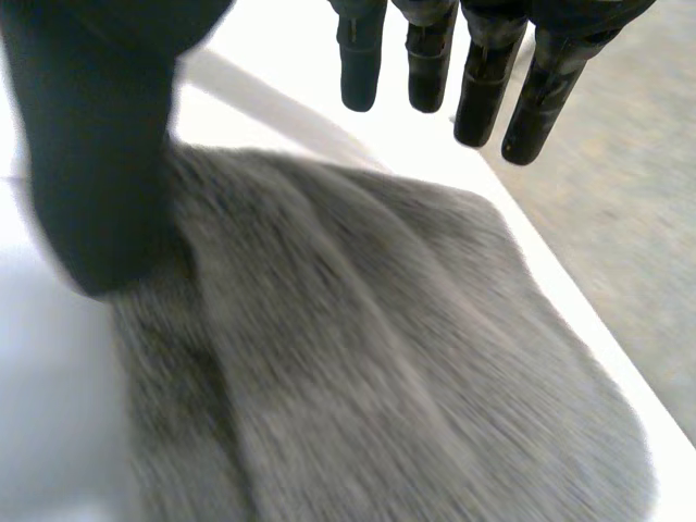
What's the depth to the spot at pixel (554, 255)? Tell me briefly. Approximately 67.8 centimetres.
From where this photo was taken, how far away is the spot at pixel (614, 273)? Tell me briefly. The camera is 61.2 centimetres from the spot at pixel (614, 273).
Does the spot at pixel (493, 170) lie farther from the camera than the spot at pixel (587, 213)? Yes
Tell me whether the spot at pixel (609, 106) is closer to the camera than the spot at pixel (671, 349). No
